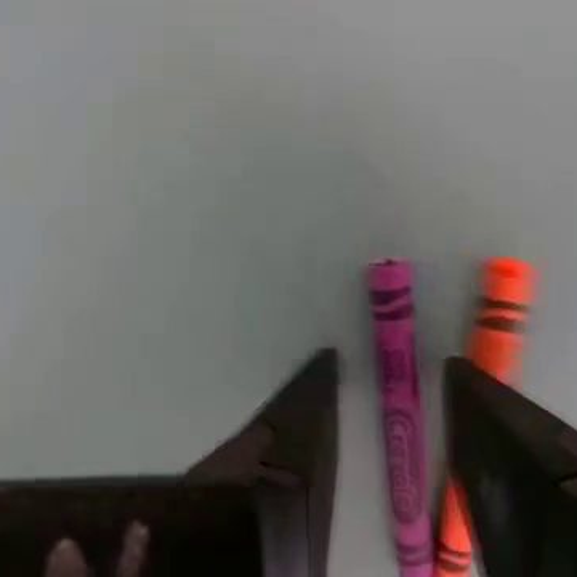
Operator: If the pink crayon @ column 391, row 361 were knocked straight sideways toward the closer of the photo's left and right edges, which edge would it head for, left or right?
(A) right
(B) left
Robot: A
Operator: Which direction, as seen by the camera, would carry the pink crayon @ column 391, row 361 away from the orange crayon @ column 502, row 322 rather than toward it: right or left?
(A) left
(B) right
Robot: A
